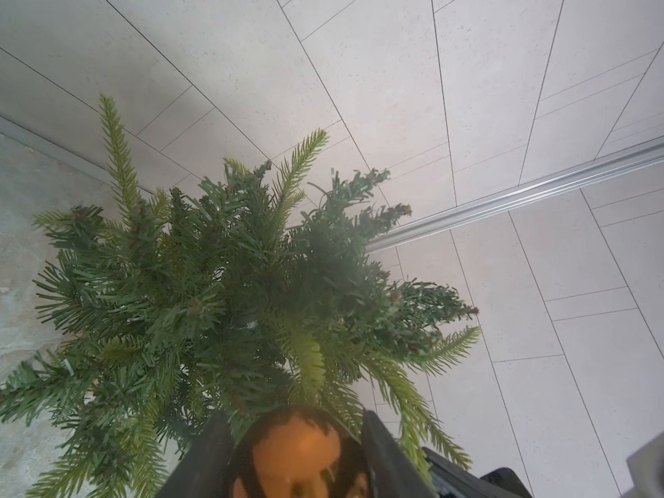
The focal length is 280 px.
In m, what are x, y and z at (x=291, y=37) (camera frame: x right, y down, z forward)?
(-0.047, -0.213, 0.306)

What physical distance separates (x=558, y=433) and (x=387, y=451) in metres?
0.68

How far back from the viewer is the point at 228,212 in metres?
0.17

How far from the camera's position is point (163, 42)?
0.28m

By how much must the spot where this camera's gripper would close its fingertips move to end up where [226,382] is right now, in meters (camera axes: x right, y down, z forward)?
(-0.050, 0.020, 0.063)

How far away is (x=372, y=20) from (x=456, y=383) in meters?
0.63

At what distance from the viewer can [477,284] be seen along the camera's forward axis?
2.199 ft

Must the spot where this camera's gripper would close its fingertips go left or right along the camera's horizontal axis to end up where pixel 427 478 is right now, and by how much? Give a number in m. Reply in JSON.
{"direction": "right", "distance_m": 0.049}

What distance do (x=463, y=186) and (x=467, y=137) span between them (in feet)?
0.47

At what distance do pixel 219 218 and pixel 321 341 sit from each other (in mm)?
92

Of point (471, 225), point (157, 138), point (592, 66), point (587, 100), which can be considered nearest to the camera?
point (157, 138)

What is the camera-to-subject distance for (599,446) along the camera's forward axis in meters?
0.53

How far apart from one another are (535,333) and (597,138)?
0.34 m

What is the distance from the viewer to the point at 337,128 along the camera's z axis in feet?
1.41

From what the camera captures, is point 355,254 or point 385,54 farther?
point 385,54

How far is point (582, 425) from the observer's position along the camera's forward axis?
0.55 m

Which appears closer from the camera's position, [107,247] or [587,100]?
[107,247]

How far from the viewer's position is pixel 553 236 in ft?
2.11

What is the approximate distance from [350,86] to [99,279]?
0.35 metres

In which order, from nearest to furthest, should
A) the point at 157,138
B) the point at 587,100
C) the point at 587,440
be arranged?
1. the point at 157,138
2. the point at 587,100
3. the point at 587,440

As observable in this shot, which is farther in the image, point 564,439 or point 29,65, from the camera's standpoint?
point 564,439

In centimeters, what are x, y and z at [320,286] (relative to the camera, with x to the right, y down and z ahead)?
(-0.8, 2.0, 15.4)

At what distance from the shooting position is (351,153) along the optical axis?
47.9 cm

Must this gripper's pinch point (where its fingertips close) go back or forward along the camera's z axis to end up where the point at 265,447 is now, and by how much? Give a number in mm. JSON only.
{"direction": "back", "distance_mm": 28}

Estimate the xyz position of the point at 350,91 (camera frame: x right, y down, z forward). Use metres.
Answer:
(0.020, -0.193, 0.378)

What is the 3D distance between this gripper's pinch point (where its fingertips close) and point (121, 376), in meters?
0.11

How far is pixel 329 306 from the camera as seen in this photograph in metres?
0.13
